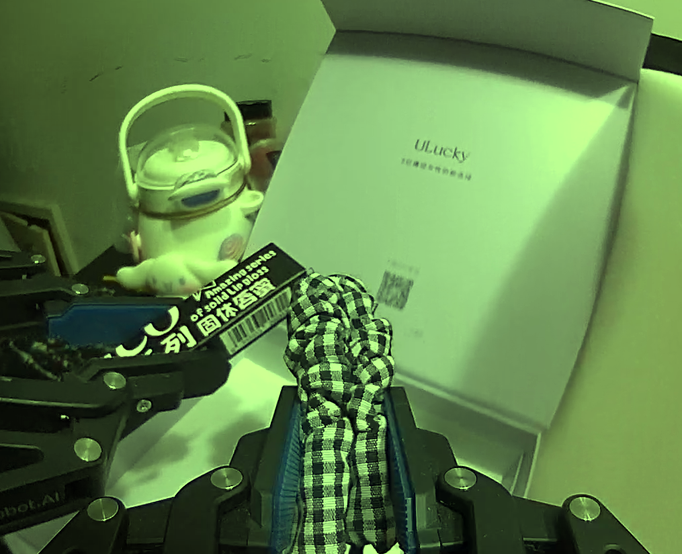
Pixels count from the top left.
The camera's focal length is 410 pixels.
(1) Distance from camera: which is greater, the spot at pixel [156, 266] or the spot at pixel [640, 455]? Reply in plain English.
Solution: The spot at pixel [156, 266], it's more distant.
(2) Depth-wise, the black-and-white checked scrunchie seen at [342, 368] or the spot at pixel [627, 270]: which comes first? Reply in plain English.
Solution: The black-and-white checked scrunchie seen at [342, 368] sits closer.
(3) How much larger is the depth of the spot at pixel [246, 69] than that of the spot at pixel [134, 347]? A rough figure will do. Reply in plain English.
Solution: Approximately 33 cm.
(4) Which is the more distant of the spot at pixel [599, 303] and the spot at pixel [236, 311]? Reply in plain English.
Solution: The spot at pixel [599, 303].
